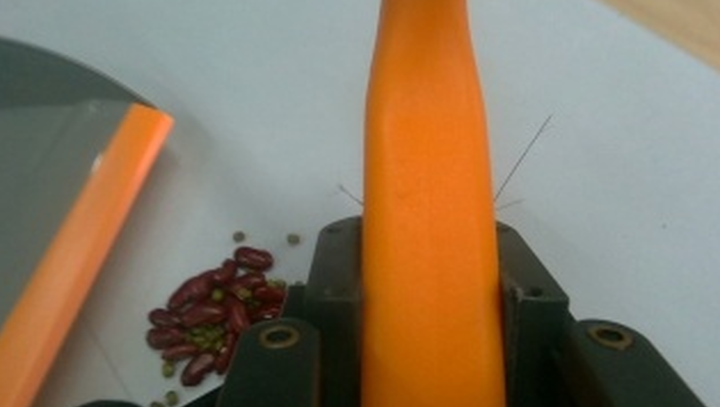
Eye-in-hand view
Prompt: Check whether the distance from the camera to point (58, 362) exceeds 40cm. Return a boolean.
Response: false

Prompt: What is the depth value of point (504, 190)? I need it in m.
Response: Estimated at 0.212m.

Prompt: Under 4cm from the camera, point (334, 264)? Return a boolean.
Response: false

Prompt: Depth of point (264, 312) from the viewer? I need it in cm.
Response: 17.7cm, roughly.

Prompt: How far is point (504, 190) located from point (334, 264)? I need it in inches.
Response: About 5.5in.

